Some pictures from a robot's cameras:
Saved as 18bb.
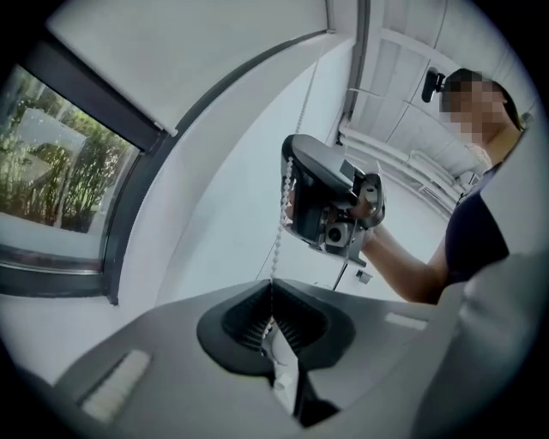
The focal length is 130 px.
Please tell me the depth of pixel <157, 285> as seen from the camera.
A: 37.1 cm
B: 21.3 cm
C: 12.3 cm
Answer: B: 21.3 cm
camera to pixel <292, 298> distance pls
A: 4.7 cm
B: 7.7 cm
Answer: B: 7.7 cm
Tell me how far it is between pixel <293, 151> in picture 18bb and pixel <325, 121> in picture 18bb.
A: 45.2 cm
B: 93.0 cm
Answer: B: 93.0 cm
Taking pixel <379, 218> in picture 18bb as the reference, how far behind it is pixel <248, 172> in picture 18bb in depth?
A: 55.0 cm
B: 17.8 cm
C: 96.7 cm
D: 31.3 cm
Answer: B: 17.8 cm
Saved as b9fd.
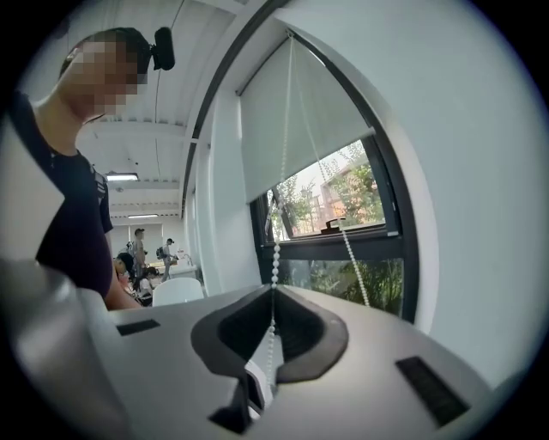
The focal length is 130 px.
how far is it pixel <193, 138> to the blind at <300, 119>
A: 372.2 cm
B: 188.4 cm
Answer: B: 188.4 cm
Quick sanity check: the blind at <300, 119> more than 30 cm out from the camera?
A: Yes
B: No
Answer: A: Yes
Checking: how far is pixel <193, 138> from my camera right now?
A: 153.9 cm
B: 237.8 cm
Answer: A: 153.9 cm
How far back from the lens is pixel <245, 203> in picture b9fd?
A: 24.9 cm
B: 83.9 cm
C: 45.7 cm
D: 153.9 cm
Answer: B: 83.9 cm
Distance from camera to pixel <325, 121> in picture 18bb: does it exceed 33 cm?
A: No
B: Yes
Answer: B: Yes
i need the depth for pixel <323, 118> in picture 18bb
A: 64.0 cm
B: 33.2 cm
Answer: A: 64.0 cm
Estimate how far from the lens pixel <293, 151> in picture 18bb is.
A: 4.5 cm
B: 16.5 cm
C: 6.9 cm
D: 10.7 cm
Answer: D: 10.7 cm
